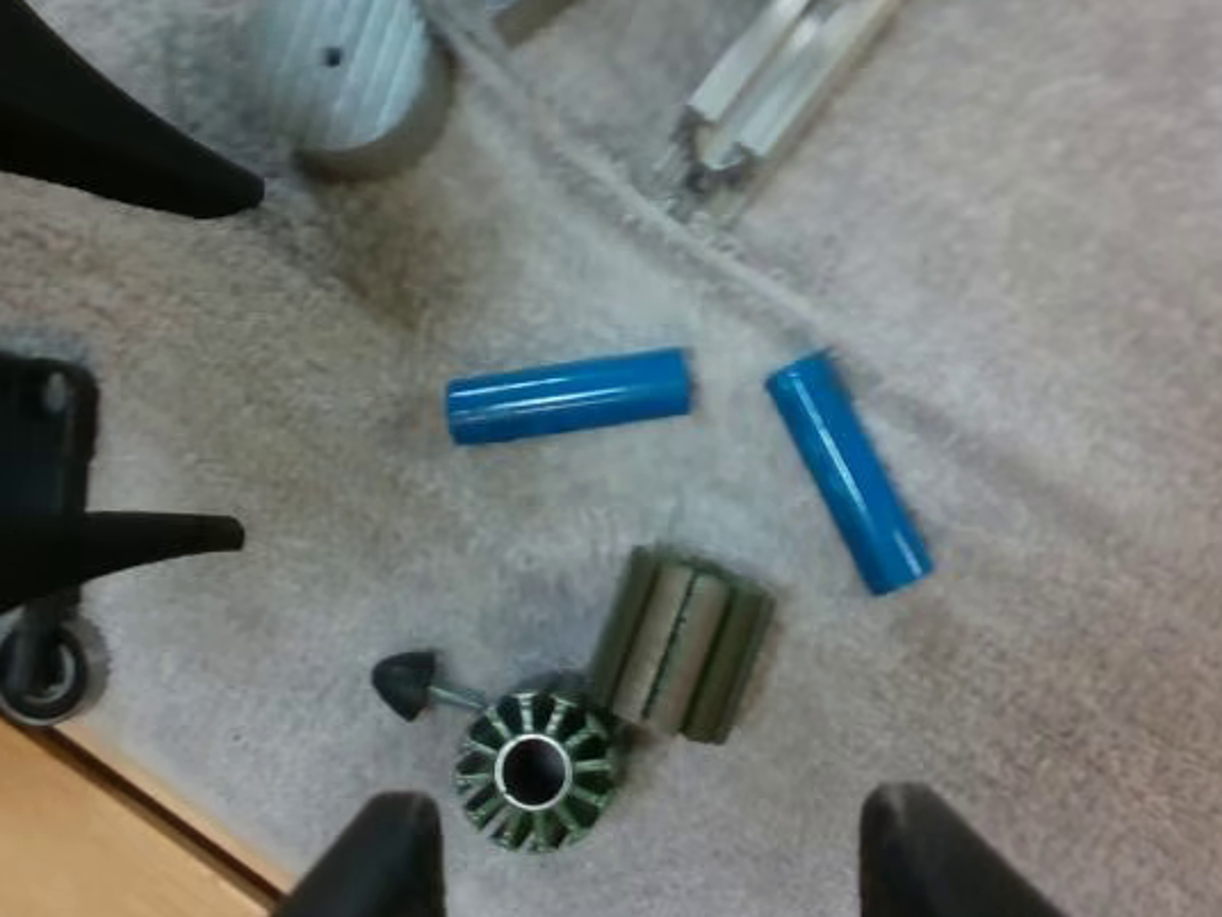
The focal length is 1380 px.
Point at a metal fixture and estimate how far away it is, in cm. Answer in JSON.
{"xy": [541, 753], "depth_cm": 34.5}
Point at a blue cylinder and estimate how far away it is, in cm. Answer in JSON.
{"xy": [810, 391], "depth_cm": 35.8}
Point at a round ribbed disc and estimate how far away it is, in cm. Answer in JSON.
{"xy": [354, 87], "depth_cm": 36.0}
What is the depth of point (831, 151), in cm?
37.2
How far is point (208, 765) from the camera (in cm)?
39.4
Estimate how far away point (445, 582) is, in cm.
38.5
